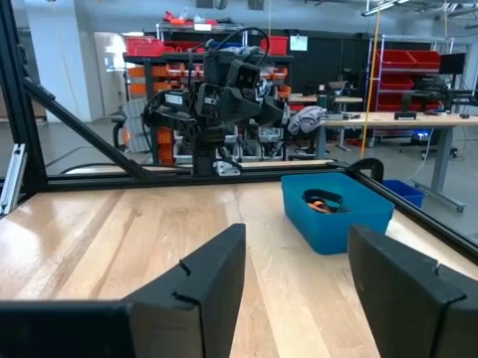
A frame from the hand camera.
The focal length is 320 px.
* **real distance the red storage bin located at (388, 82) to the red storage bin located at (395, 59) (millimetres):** 318
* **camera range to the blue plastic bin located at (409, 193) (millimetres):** 2515
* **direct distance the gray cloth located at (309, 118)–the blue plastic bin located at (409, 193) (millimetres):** 1010
